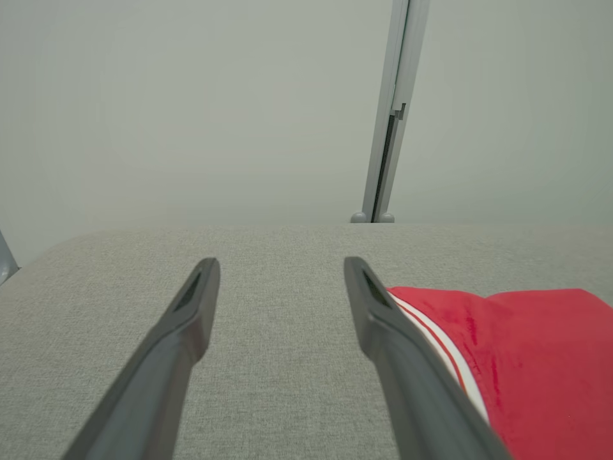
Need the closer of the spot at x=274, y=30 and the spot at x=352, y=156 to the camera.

The spot at x=274, y=30.

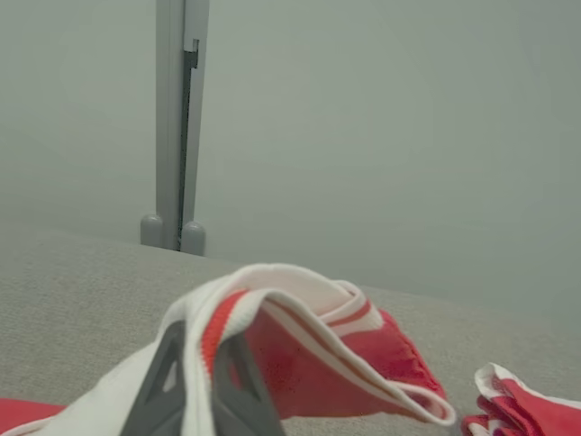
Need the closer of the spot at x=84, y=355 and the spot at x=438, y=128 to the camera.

The spot at x=84, y=355.

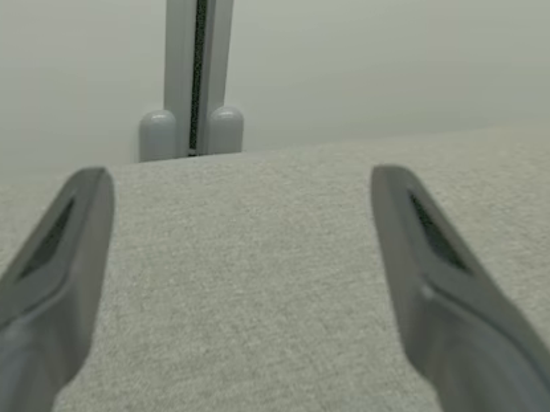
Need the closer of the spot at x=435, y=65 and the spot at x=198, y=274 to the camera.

The spot at x=198, y=274.

